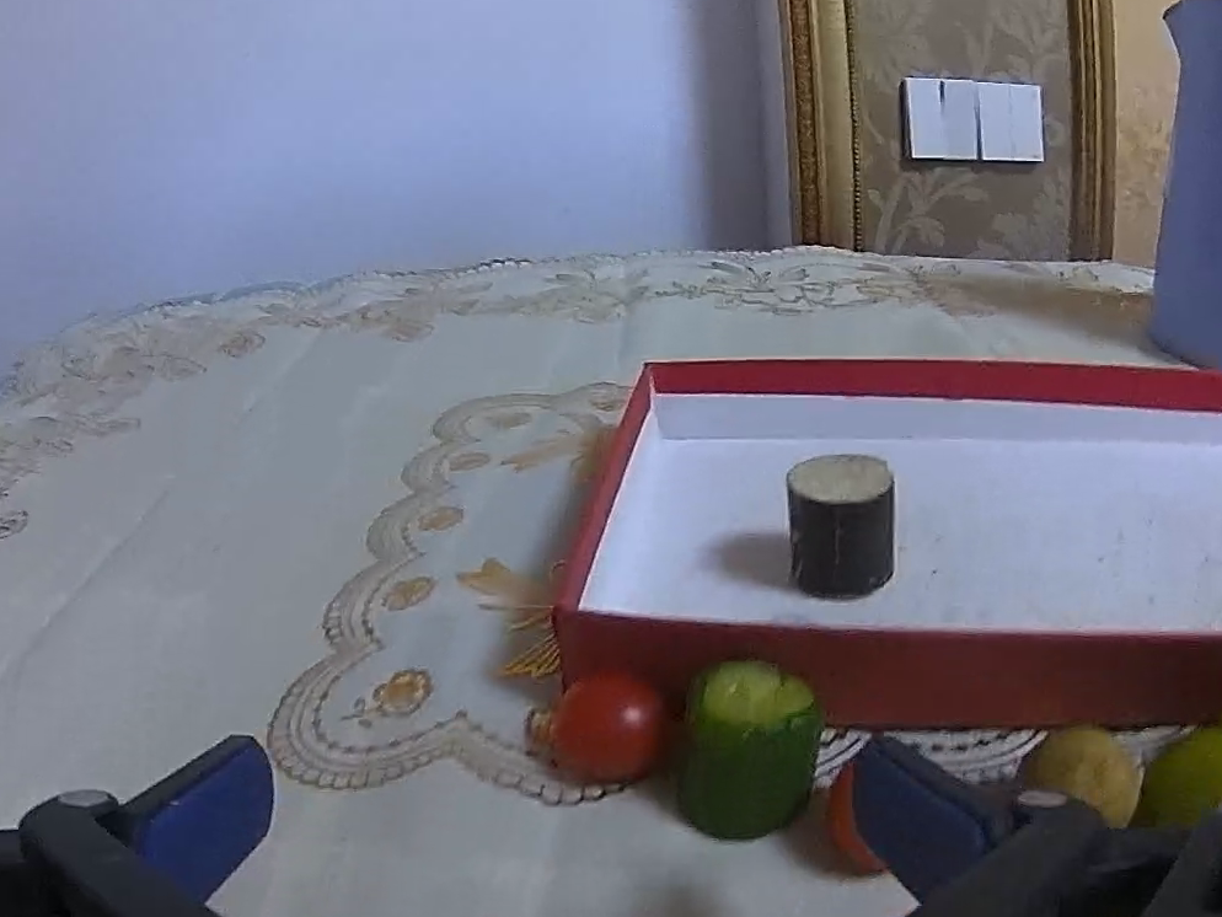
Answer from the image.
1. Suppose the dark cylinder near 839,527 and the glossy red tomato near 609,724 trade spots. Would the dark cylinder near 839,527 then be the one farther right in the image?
no
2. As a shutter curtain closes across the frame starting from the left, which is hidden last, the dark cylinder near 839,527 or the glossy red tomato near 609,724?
the dark cylinder
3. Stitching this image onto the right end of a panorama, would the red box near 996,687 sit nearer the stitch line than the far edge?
no
